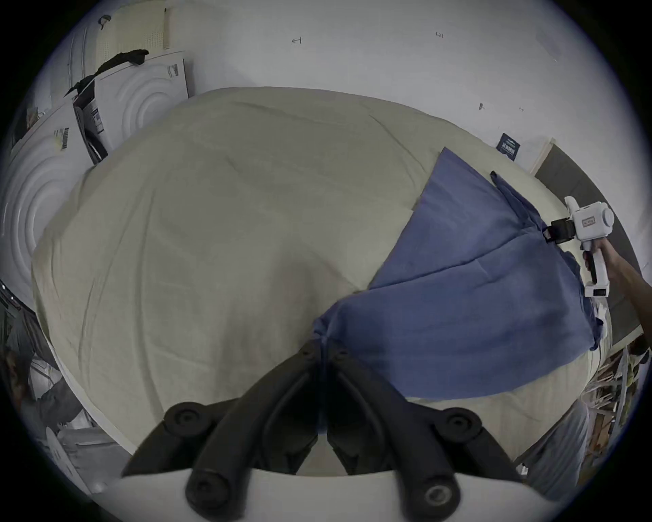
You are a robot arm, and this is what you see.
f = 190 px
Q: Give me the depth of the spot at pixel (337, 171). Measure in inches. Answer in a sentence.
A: The z-distance from the camera to the spot at pixel (337, 171) is 8.3 inches.
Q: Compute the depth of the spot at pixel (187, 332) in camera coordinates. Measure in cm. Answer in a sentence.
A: In this image, the depth of the spot at pixel (187, 332) is roughly 10.4 centimeters.
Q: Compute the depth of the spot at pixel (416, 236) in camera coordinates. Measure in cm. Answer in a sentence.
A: The spot at pixel (416, 236) is at a depth of 17.3 centimeters.
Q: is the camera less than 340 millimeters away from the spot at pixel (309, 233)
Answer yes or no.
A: yes
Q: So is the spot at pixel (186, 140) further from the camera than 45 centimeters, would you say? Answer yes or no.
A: no
